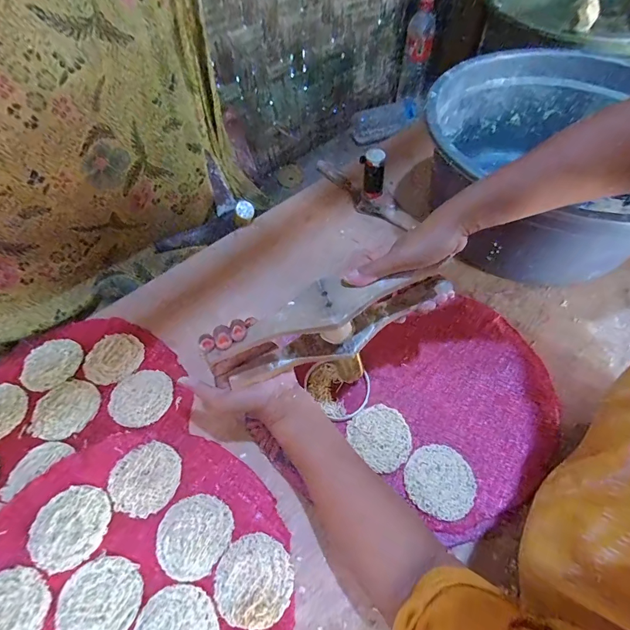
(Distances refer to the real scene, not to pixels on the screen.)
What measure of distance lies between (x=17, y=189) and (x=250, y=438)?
0.430 meters

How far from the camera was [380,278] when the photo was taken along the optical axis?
1.182 feet

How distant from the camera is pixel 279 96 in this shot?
78.3 cm

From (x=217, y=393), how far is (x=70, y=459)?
213mm

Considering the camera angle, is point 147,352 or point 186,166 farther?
point 186,166

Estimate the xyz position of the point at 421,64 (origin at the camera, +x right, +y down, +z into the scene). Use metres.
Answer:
(0.272, -0.631, 0.901)

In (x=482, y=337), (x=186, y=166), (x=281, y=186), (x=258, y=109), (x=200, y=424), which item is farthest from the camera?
(x=281, y=186)

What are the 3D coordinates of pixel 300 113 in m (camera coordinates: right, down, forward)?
(-0.032, -0.465, 0.834)

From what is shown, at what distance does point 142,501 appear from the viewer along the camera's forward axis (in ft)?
1.315

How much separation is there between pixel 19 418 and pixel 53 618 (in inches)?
9.72

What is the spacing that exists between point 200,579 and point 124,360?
304mm

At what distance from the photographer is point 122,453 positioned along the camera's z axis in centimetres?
43.5

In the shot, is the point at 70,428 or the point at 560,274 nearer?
the point at 70,428

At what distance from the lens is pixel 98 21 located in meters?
0.423

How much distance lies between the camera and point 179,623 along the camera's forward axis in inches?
13.41

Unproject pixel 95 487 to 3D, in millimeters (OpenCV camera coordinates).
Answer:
(-254, 202, 411)

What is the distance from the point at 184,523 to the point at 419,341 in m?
0.377

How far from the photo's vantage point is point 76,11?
15.97 inches

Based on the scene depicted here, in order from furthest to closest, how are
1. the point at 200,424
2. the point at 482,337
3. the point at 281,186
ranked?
the point at 281,186, the point at 482,337, the point at 200,424

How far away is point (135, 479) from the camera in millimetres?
414

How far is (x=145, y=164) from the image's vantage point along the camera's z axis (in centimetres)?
57.1

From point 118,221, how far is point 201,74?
0.301 metres

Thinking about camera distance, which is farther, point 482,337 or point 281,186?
point 281,186
